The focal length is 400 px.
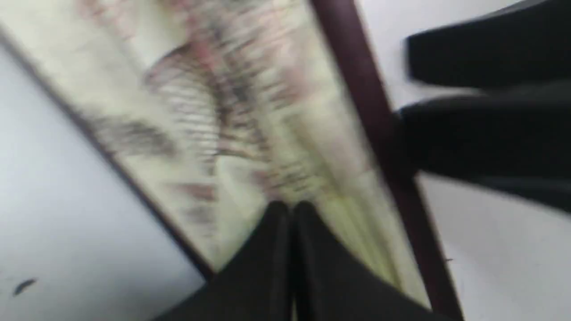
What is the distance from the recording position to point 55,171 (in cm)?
8.6

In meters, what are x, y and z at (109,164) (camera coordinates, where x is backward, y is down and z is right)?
(-0.094, 0.006, -0.040)

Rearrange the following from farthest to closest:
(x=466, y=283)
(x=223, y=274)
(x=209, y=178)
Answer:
(x=466, y=283), (x=209, y=178), (x=223, y=274)

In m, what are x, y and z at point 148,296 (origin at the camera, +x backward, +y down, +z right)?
(-0.094, 0.037, -0.031)

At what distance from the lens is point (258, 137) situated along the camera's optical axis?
11.5 cm

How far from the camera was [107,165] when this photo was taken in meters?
0.094

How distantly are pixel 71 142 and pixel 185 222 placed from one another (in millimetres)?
34

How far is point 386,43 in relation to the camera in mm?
153

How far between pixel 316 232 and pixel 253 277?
0.025 m

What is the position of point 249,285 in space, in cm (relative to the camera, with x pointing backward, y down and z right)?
(-7.3, 2.7, -0.6)

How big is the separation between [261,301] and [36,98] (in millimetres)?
65

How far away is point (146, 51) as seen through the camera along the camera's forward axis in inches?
4.01

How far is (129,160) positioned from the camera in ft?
0.328

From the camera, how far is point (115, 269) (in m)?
0.090

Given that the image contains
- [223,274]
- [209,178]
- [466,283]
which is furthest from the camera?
[466,283]

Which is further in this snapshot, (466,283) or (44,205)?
(466,283)

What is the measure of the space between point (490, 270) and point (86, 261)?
205 millimetres

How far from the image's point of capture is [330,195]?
0.412 feet

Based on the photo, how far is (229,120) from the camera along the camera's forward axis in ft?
0.366

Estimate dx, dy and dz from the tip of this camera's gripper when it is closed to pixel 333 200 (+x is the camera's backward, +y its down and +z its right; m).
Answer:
(-0.004, -0.010, 0.015)

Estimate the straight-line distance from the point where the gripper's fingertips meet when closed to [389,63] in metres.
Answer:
0.076

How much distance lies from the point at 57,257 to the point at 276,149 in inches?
2.36

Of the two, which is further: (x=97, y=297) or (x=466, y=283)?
(x=466, y=283)

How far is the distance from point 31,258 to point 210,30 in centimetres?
6.7

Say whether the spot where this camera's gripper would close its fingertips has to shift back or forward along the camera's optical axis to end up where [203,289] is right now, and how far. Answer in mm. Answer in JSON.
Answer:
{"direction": "back", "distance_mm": 50}

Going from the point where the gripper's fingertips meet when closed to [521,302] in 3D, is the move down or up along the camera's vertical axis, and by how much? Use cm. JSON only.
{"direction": "down", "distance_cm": 6.5}

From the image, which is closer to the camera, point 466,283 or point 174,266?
point 174,266
